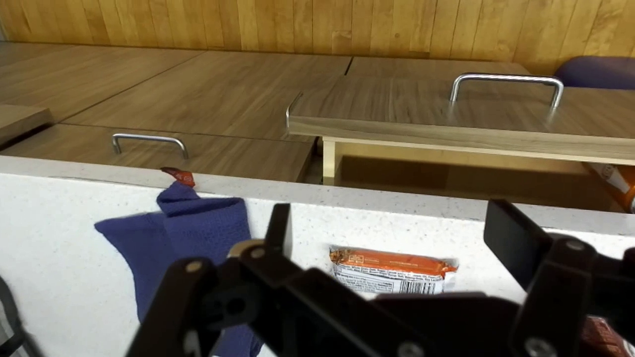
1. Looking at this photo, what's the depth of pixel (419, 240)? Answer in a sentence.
The distance from the camera to pixel (419, 240) is 33.9 cm.
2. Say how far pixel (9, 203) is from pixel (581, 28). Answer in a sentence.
The segment joining pixel (9, 203) and pixel (581, 28) has a length of 133.1 cm.
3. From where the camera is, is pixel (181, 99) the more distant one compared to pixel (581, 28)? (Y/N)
N
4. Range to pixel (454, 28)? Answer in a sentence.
The camera is separated from pixel (454, 28) by 108.7 cm.
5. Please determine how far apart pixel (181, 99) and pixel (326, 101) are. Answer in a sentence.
Between pixel (181, 99) and pixel (326, 101), the distance is 44.5 cm.
